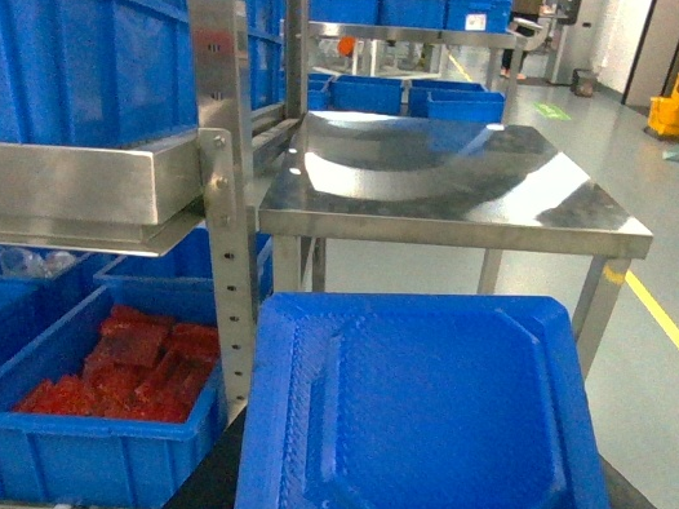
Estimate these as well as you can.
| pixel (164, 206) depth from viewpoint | 20.6 in. |
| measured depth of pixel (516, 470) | 2.3 in. |
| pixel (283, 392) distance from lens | 2.5 in. |
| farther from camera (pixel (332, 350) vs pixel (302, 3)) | Pixel (302, 3). |
